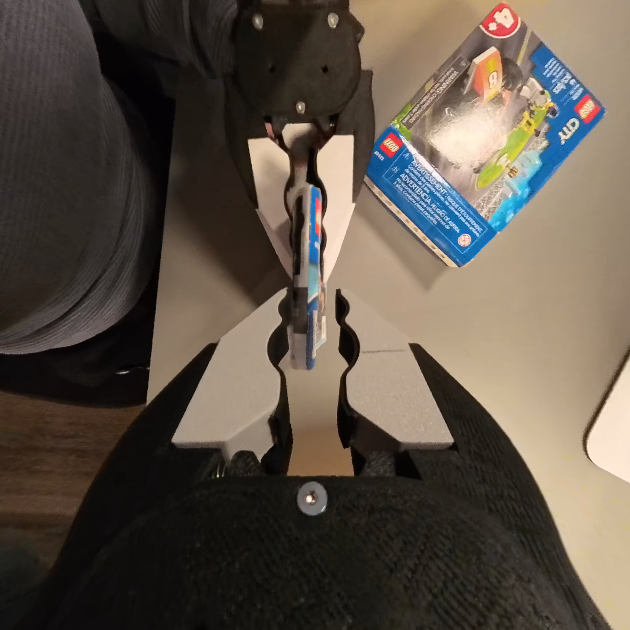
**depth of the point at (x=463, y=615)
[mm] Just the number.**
38

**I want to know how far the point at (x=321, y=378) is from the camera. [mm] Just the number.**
283

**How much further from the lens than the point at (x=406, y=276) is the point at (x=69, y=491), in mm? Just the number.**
642

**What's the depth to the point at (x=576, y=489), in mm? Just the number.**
304

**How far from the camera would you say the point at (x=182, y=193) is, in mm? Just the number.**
268

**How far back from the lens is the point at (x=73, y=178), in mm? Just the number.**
208

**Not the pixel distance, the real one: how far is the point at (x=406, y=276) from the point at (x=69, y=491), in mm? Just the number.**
1330

